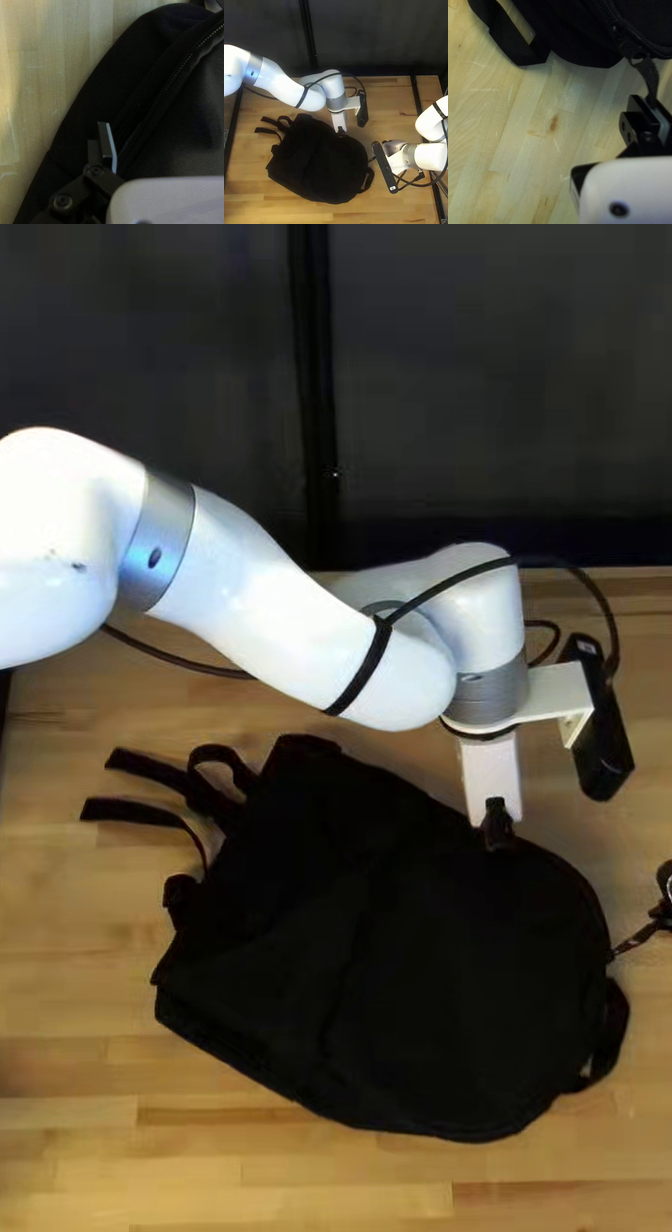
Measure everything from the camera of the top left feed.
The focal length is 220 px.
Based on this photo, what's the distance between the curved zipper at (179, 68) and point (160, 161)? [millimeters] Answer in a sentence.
The estimated distance from point (160, 161) to the curved zipper at (179, 68) is 74 millimeters.
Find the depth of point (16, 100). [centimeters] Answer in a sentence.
Along the camera's viewing axis, point (16, 100) is 20.9 centimeters out.
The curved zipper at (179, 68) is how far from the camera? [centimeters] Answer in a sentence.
The depth of the curved zipper at (179, 68) is 17.2 centimeters.
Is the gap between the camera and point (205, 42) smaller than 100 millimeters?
Nope.
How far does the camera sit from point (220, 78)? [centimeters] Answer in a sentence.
Point (220, 78) has a depth from the camera of 18.3 centimeters.
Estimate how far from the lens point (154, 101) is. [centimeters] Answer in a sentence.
The camera sees point (154, 101) at a depth of 17.8 centimeters.
